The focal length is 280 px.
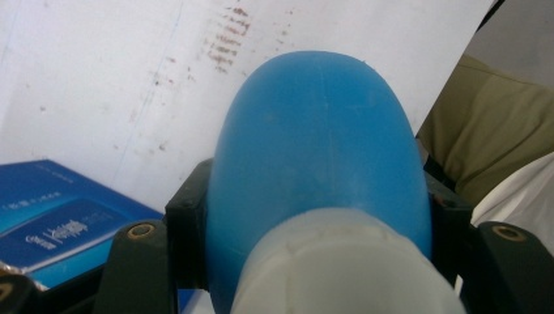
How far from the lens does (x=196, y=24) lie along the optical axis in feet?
1.049

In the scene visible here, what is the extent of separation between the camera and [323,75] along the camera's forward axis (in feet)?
0.291

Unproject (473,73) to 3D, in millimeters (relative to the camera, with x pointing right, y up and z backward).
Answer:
(290, 123, -415)

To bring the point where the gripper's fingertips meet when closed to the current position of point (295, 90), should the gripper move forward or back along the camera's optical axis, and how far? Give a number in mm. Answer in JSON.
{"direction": "back", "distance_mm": 28}

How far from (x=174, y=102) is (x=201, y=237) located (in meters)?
0.286

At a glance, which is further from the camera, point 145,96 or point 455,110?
point 455,110

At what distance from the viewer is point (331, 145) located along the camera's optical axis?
78 mm

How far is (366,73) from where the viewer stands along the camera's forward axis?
0.094 meters

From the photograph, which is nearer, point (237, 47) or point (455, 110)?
point (237, 47)

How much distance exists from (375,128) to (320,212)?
0.032 metres

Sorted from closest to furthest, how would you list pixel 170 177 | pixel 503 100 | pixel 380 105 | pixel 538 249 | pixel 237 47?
pixel 538 249
pixel 380 105
pixel 237 47
pixel 170 177
pixel 503 100

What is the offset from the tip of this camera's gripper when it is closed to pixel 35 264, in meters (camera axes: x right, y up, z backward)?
(-0.184, -0.070, -0.090)

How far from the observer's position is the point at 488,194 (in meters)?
0.407

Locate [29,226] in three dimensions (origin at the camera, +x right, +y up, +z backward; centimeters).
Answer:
(-20.6, -5.8, -23.4)

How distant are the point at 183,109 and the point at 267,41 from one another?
4.89 inches

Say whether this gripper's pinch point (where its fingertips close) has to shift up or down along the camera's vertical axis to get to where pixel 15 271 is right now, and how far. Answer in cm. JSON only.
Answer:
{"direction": "down", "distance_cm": 7.0}

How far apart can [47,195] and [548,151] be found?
61.0 cm

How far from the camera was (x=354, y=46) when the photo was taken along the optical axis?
0.311 metres

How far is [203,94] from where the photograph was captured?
1.082 ft

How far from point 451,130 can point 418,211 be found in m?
0.421

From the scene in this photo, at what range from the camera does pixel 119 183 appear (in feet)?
1.154

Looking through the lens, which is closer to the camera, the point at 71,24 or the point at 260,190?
the point at 260,190

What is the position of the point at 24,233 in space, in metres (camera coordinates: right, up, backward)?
(-0.203, -0.061, -0.226)

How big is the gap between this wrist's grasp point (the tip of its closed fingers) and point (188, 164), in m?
0.256

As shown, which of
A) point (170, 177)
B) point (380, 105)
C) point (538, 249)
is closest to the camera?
point (538, 249)

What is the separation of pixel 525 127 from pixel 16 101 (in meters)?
0.671

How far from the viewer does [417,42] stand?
0.306 metres
